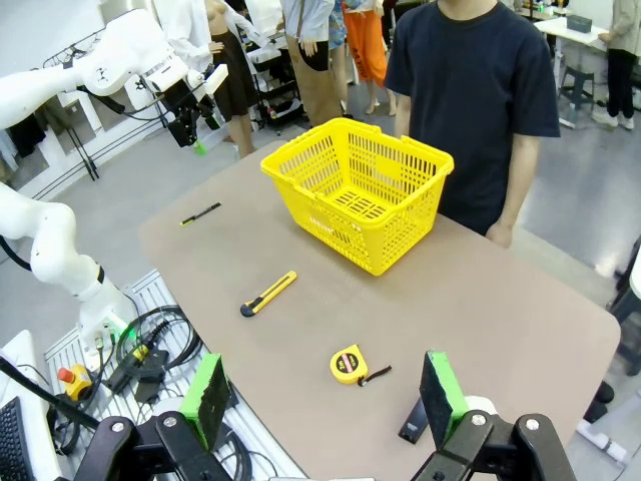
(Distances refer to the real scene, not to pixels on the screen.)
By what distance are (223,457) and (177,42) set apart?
2.21 m

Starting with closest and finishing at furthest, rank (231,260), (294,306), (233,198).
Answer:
(294,306) < (231,260) < (233,198)

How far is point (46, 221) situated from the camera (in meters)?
0.69

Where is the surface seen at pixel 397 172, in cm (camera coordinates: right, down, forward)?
(17.4, -17.9, 80.3)

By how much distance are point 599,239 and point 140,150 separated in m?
4.39

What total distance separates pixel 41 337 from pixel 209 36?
2347 millimetres

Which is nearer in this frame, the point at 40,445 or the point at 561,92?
the point at 40,445

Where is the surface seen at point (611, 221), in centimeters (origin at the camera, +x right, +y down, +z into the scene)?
(191.7, -19.5, 184.7)

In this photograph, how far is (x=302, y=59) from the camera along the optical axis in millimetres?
2036

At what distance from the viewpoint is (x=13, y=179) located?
120.37 inches

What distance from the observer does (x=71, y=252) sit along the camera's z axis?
74.0 cm

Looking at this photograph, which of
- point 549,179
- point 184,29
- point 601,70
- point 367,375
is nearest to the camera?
point 367,375

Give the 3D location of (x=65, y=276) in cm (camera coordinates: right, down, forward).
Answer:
(-61.4, 5.9, 72.7)

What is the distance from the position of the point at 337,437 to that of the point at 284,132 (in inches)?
120.36

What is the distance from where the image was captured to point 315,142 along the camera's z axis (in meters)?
0.85

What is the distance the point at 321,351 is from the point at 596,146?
10.272 feet

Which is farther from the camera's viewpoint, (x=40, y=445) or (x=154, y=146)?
(x=154, y=146)

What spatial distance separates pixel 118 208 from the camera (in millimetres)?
2922

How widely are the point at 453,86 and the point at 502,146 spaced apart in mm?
179

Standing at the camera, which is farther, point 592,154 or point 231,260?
point 592,154

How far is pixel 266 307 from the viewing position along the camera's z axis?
0.75 metres

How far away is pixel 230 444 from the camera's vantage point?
26.77 inches

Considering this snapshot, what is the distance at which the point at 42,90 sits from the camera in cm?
49.3
